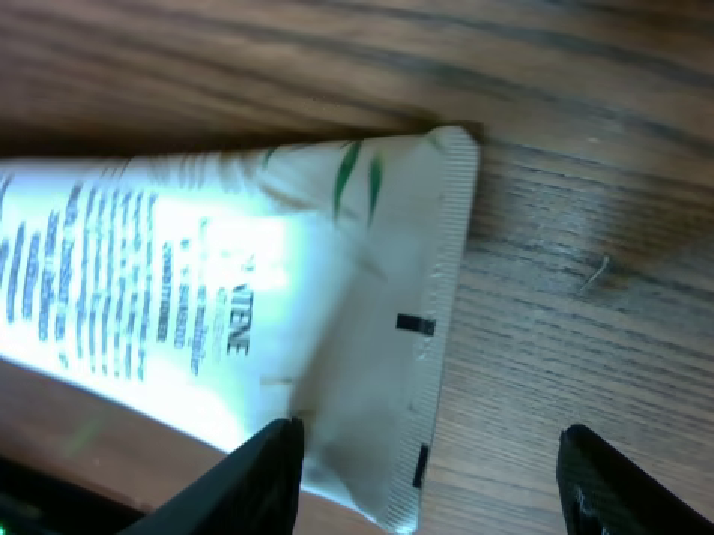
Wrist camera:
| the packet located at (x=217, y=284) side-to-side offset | 4.3cm left |
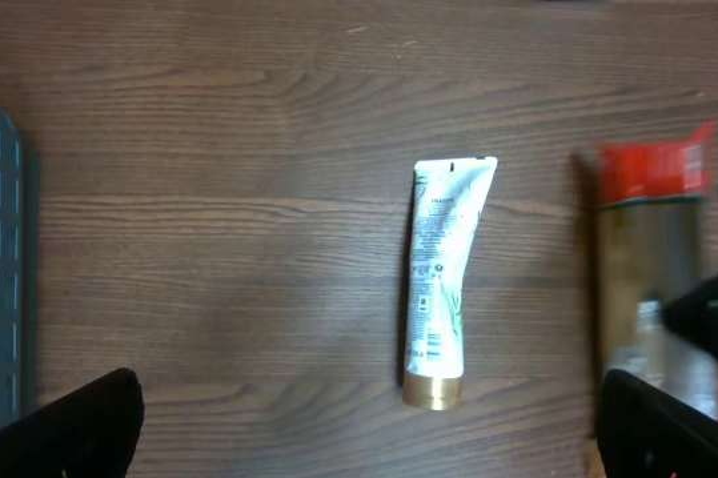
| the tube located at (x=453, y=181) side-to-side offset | 7.8cm right |
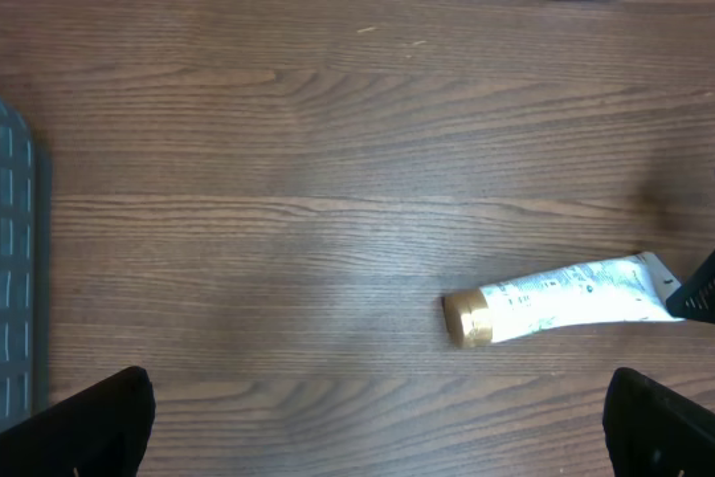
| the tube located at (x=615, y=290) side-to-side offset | 20.7cm right |
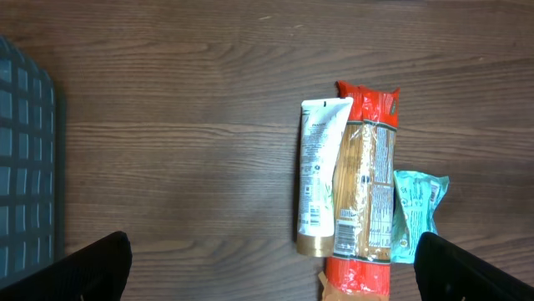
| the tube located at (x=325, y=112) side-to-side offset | 7.8cm right |
